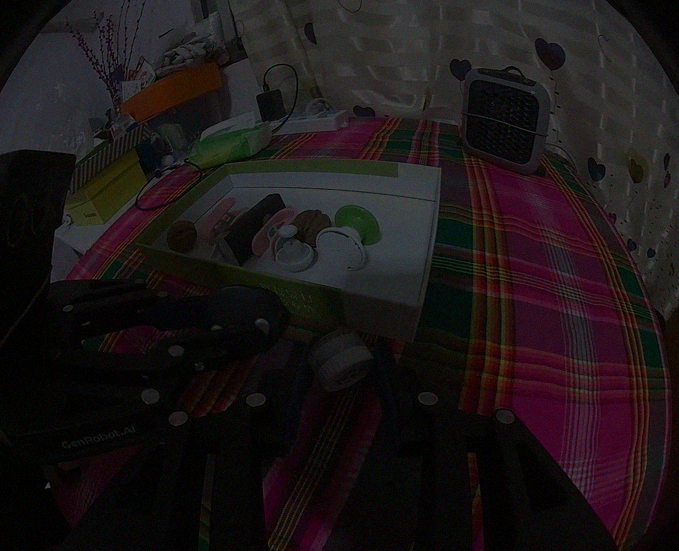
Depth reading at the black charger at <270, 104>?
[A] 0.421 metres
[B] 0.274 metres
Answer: A
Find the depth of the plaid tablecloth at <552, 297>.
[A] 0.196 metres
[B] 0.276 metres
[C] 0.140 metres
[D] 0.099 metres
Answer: C
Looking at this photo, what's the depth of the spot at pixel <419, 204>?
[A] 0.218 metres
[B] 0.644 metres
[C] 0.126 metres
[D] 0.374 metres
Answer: A
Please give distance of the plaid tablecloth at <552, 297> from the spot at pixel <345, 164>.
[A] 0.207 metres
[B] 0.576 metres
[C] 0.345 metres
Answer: A
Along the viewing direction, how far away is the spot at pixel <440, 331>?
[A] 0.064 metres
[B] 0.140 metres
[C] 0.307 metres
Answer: B
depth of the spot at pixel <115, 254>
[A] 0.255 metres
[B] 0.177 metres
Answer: A
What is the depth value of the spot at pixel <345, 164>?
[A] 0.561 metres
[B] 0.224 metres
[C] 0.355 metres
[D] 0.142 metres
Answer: B
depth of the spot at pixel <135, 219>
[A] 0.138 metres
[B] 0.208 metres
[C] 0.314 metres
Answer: C
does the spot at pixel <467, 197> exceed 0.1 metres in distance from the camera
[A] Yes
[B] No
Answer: A
